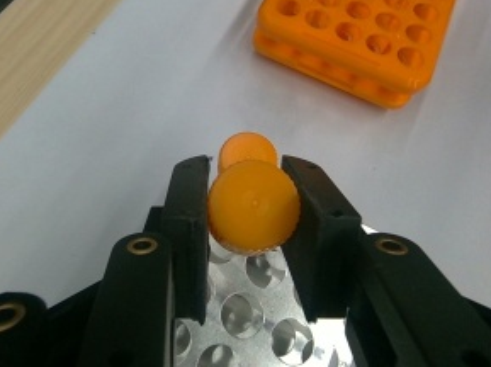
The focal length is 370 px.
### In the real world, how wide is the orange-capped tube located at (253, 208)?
2.1 cm.

